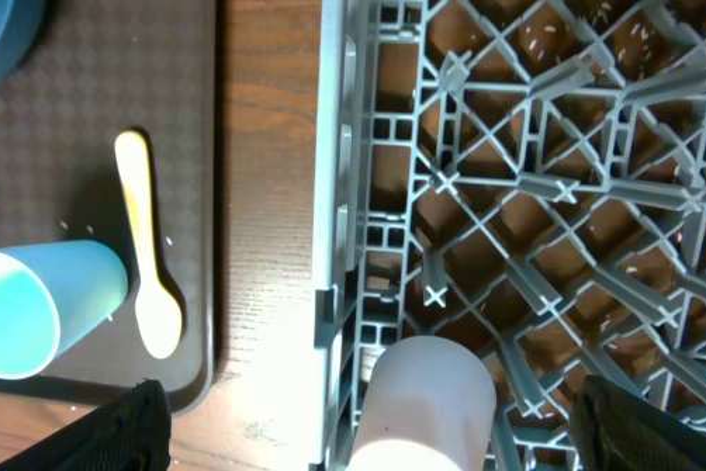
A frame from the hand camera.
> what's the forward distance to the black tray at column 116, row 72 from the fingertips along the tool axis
Along where the gripper points, the separation between its tips and the black tray at column 116, row 72 is 10.0 inches.
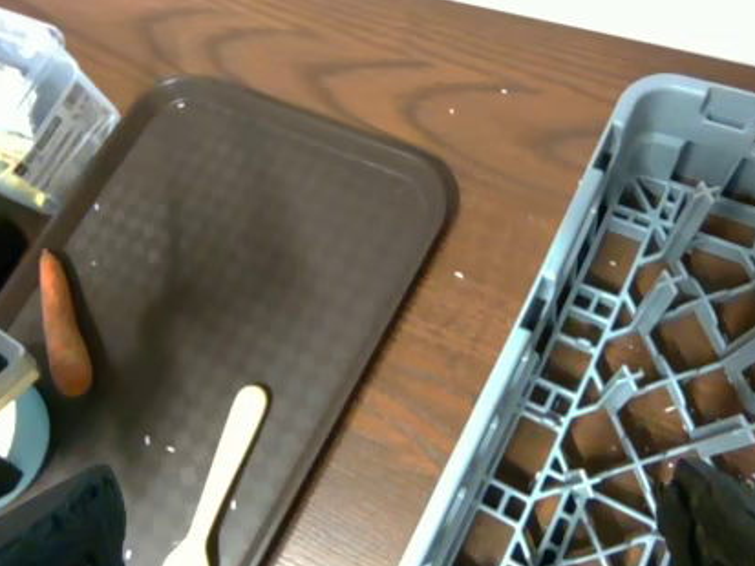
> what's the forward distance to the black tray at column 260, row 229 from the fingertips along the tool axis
Along where the gripper points, the separation between its tips and the black tray at column 260, row 229 is 14.3 inches.
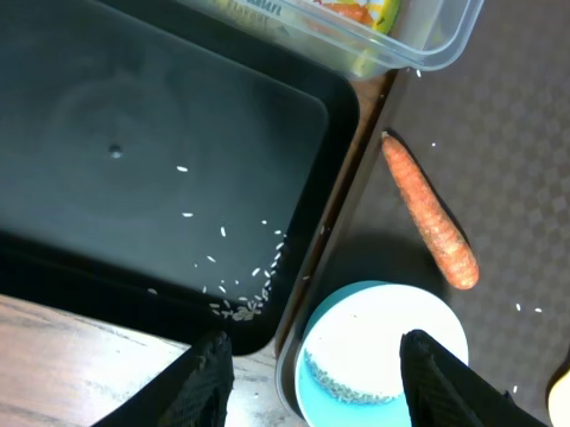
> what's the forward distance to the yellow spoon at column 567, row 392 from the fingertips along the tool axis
Along where the gripper points, the separation between its tips and the yellow spoon at column 567, row 392 is 6.3 inches.
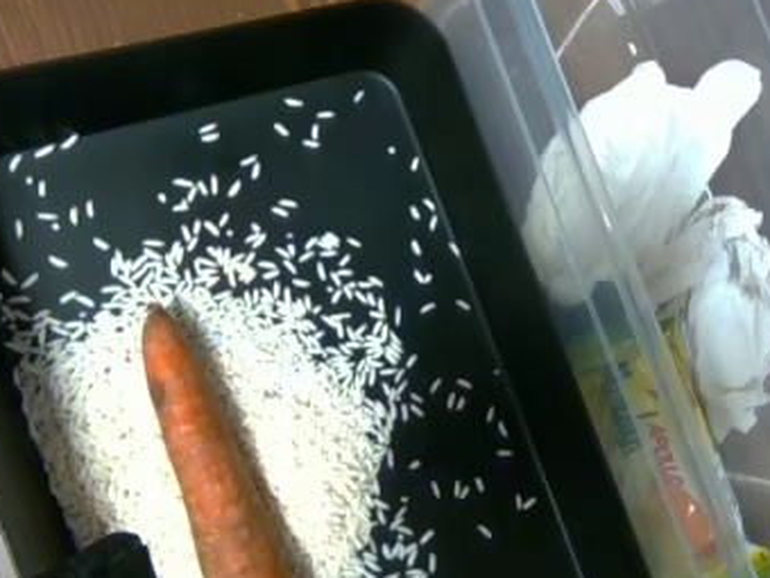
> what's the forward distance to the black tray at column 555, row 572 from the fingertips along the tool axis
Along where the gripper points, the separation between its tips and the black tray at column 555, row 572 is 6.0 inches.
